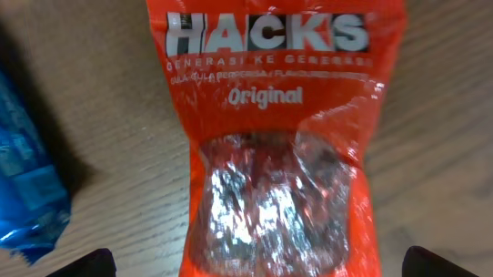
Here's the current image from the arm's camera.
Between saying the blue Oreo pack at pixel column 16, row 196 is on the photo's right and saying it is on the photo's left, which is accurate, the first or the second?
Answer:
the second
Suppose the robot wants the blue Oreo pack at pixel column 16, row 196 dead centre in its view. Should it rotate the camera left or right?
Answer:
left
